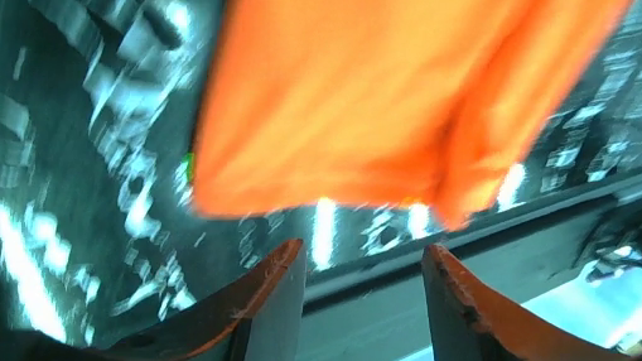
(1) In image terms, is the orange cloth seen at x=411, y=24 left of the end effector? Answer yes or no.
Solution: No.
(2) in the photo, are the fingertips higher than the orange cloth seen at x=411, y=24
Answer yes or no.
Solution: No.
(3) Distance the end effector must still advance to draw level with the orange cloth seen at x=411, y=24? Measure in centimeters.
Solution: 10.2
